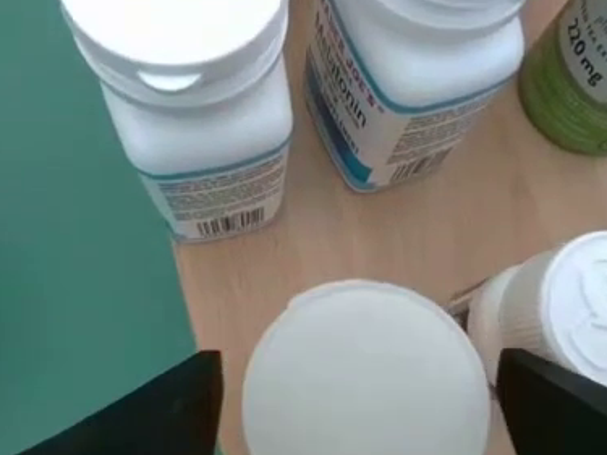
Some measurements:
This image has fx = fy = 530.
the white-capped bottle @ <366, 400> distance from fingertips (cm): 2
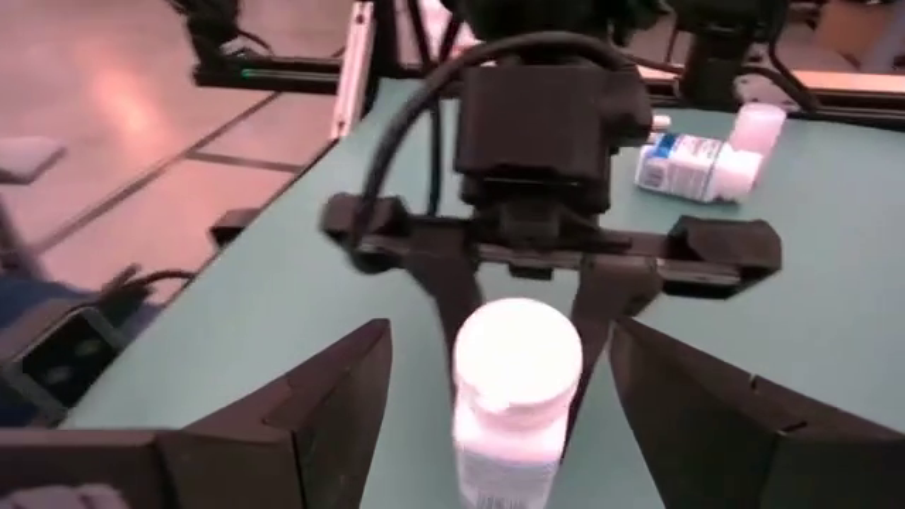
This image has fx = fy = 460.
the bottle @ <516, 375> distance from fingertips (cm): 3
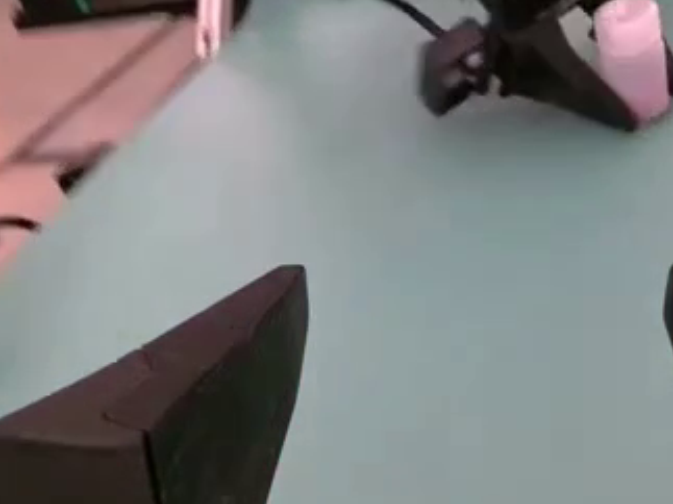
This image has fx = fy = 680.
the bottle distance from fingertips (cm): 26
